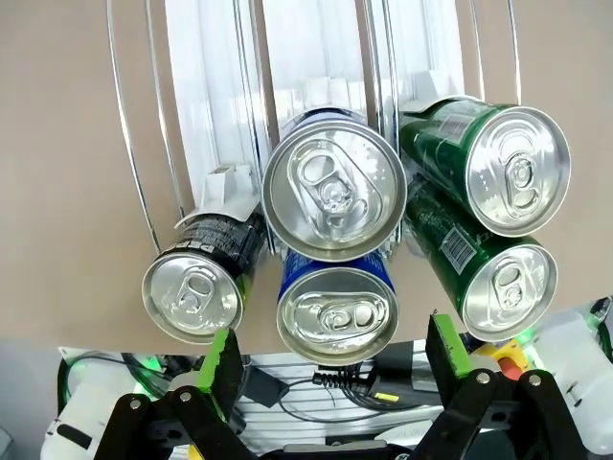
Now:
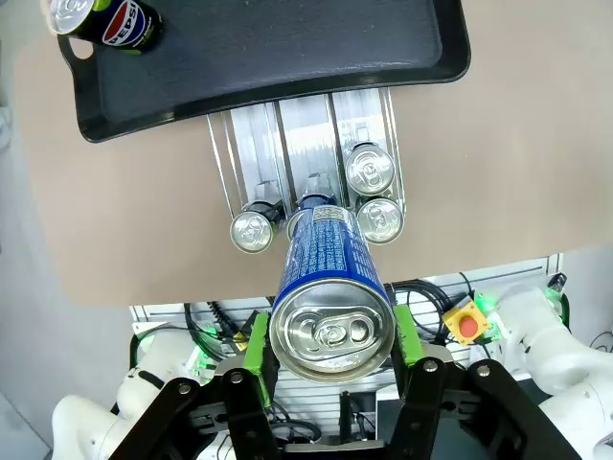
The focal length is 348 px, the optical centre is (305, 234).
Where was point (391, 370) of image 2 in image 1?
[392, 411]
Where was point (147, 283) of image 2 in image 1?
[53, 319]
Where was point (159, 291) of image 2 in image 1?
[70, 333]
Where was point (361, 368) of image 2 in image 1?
moved
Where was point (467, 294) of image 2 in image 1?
hidden
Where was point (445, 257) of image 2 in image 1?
hidden
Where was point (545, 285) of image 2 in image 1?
[588, 310]
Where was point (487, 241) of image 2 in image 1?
[570, 276]
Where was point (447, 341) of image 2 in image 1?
hidden
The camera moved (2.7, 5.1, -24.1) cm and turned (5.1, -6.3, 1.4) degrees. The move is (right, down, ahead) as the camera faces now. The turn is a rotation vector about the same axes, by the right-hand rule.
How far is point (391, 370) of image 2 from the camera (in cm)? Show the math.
Same point in image 1: (392, 411)
Lens distortion: too large to triangulate
Depth by eye ≈ 76.0 cm
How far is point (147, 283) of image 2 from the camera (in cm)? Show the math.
Same point in image 1: (53, 319)
Lens distortion: too large to triangulate
Depth by eye ≈ 59.5 cm
